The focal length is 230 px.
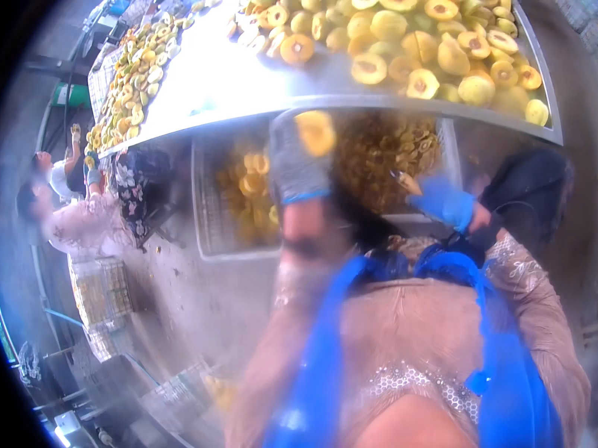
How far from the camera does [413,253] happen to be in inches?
13.59

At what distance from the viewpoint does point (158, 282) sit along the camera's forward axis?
147.9 centimetres

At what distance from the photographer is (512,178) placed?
0.269 meters

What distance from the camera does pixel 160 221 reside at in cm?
129.8

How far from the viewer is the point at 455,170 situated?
419 mm

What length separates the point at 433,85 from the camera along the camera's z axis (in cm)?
29.2

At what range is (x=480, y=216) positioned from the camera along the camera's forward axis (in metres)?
0.257

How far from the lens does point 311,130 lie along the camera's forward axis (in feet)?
0.928

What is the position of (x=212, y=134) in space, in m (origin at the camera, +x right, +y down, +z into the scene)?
(-0.339, -0.337, 0.786)

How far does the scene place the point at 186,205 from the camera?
44.36 inches
